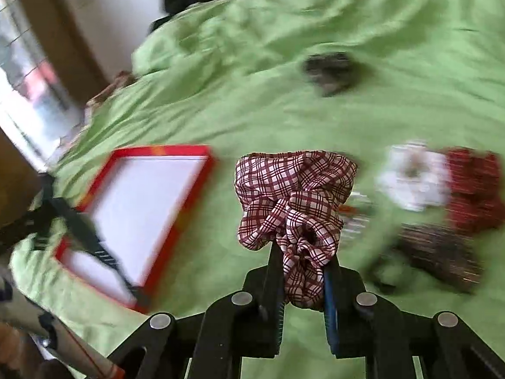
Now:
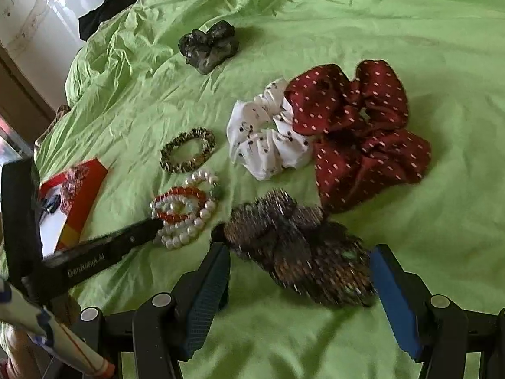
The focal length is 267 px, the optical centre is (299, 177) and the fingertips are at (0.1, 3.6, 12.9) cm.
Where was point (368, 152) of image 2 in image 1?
[479, 207]
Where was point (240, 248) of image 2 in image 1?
[421, 256]
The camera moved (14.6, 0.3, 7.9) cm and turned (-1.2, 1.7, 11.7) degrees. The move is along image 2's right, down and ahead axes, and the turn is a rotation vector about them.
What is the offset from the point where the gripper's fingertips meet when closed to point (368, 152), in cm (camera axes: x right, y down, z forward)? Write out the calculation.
Match in image 1: (479, 207)
Lens distortion: too large to triangulate
Depth by eye ≈ 15.2 cm
Right of the camera = (x - centre x) × depth / focal length = (368 - 299) × 15.2 / 267 = 3.9 cm
Down from the camera = (y - centre y) × depth / focal length = (152 - 177) × 15.2 / 267 = -1.4 cm
Offset = (right, down, depth) - fingertips = (3.9, -1.4, 15.2) - (0.1, 3.6, 12.9) = (3.8, -5.0, 2.3) cm
Would closing now pinch that exact spot? no
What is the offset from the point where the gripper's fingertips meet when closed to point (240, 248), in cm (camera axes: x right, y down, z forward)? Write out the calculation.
Match in image 1: (421, 256)
Lens distortion: too large to triangulate
Depth by eye ≈ 12.9 cm
Right of the camera ≈ -3.0 cm
Down from the camera ≈ 3.6 cm
Offset = (right, down, depth) - fingertips = (-3.0, 3.6, 12.9) - (0.1, 3.6, 12.9) = (-3.1, 0.0, 0.0) cm
Would closing now pinch that exact spot? maybe
